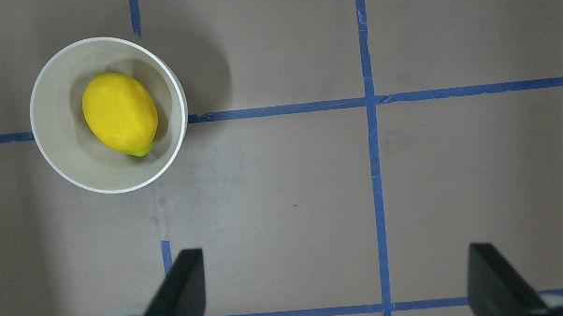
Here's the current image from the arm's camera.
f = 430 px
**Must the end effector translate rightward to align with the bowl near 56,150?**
Nope

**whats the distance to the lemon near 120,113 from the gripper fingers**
It's 33.2 cm.

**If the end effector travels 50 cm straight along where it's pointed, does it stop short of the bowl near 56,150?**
Nope

